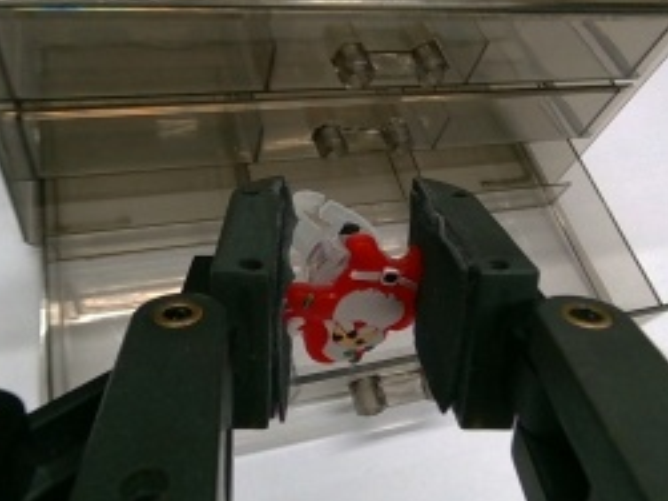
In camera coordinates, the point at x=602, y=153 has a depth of 307 mm.
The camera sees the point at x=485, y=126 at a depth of 221 mm.
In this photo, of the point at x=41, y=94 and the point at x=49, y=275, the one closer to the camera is the point at x=41, y=94.
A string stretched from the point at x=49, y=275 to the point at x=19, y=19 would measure 98 mm.
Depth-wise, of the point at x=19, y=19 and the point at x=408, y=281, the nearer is the point at x=408, y=281.
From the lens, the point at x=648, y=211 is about 292 mm away.
